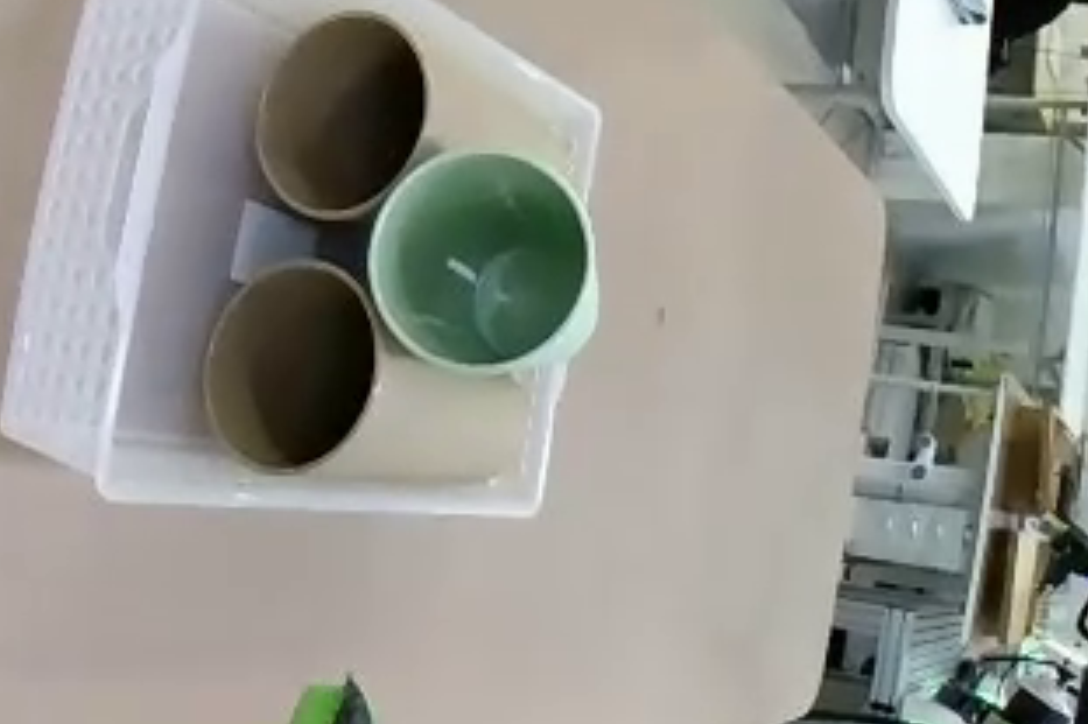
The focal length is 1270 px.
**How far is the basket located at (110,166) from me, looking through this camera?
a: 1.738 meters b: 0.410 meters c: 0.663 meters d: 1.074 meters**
b: 0.410 meters

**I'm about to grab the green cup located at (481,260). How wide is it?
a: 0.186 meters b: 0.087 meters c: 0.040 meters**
b: 0.087 meters

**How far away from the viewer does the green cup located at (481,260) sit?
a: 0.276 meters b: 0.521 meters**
b: 0.521 meters

